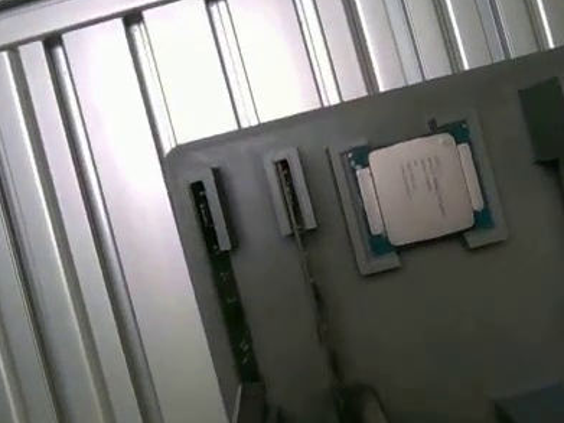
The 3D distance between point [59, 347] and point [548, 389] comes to 223 mm.
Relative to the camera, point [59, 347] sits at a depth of 267 mm.
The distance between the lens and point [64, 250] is 265 mm.
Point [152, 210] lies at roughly 263 mm from the camera.
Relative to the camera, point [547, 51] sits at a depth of 252 mm.
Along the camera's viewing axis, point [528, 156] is 252 mm out.
